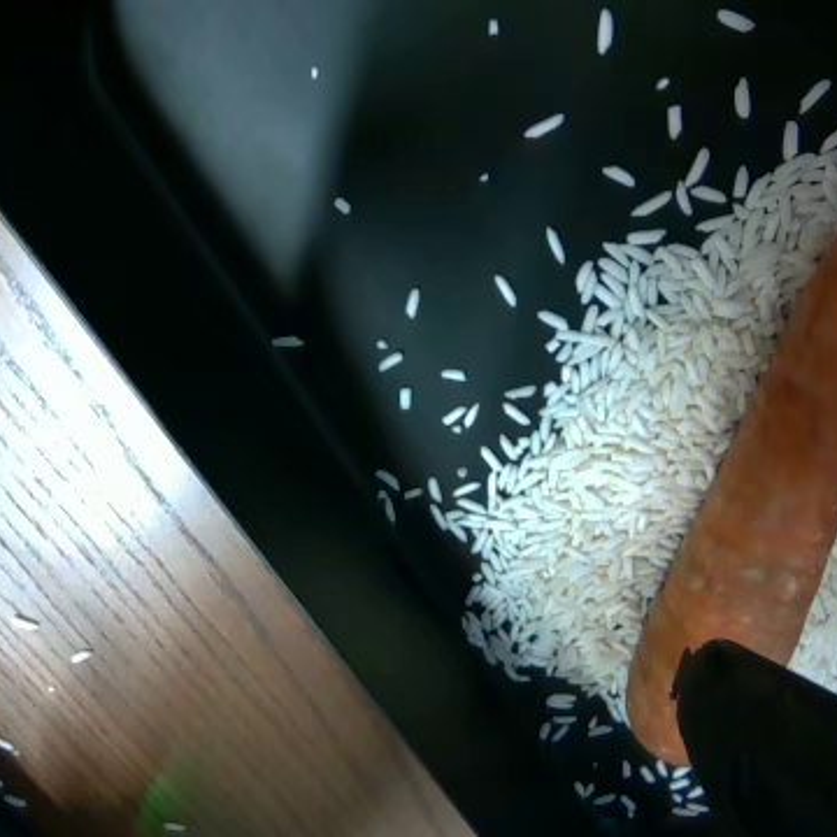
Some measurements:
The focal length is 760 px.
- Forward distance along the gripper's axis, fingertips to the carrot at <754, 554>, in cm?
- That'd be 5 centimetres.
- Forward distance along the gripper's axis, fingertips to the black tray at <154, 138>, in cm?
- That'd be 8 centimetres.
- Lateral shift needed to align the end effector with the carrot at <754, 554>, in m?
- That's 0.08 metres right.
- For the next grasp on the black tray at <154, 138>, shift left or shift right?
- Left, no doubt.
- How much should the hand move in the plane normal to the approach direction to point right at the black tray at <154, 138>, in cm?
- It's 3 centimetres left and 6 centimetres up in the gripper's frame.
